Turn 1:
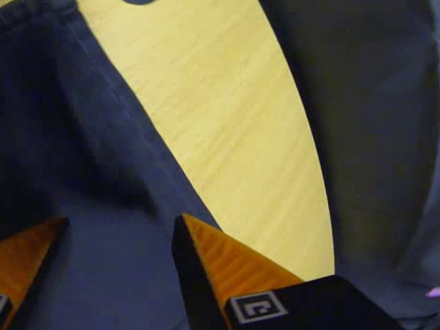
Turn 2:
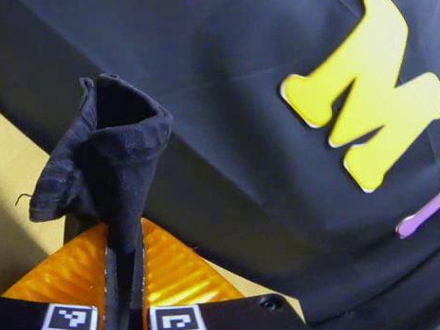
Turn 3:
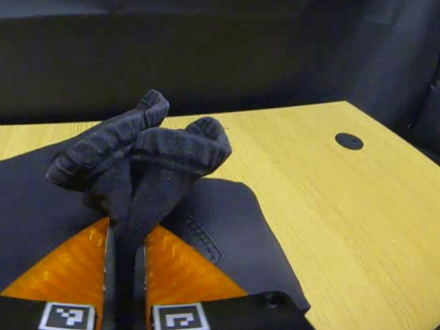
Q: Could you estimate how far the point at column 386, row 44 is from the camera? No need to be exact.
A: ~60 cm
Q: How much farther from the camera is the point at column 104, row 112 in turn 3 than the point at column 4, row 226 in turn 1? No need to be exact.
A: 31 cm
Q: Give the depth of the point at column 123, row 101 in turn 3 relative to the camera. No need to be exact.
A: ~43 cm
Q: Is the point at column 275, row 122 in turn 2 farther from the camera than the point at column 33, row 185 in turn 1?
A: yes
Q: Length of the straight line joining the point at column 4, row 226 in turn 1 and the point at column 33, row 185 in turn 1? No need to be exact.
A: ~3 cm
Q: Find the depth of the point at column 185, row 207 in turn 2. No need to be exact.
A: ~51 cm
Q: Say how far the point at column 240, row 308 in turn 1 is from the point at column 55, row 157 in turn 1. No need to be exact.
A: ~12 cm
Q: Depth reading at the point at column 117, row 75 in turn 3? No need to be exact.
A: ~39 cm
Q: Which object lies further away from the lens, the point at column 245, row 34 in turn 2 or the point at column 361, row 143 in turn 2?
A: the point at column 361, row 143 in turn 2
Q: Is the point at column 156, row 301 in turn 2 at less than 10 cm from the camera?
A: yes
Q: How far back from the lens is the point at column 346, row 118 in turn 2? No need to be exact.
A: ~48 cm
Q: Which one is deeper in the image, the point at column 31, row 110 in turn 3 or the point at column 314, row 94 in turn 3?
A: the point at column 314, row 94 in turn 3
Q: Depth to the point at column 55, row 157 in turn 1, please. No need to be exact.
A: ~14 cm
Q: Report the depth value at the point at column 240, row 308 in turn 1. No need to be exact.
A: ~8 cm
